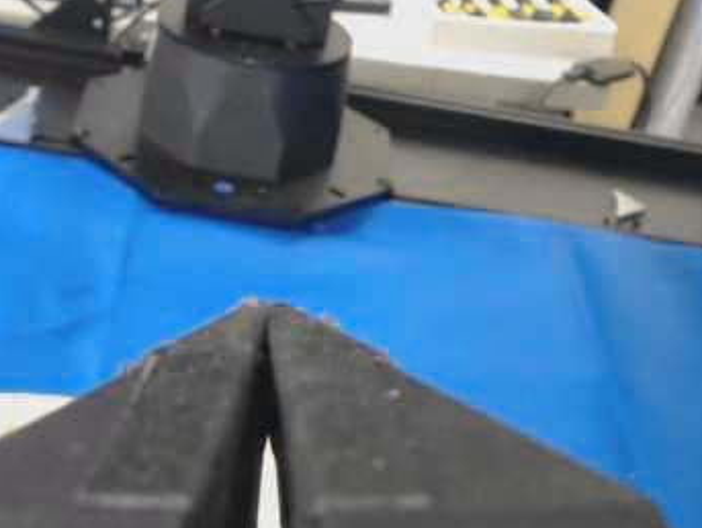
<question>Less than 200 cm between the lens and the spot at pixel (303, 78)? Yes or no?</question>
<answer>yes</answer>
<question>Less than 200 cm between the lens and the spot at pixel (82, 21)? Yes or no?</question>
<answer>yes</answer>
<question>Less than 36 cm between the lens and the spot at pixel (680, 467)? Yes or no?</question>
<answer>no</answer>
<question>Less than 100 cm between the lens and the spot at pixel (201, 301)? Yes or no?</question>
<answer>yes</answer>
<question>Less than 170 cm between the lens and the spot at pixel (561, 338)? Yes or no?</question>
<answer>yes</answer>
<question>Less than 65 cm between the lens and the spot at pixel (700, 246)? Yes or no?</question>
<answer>no</answer>
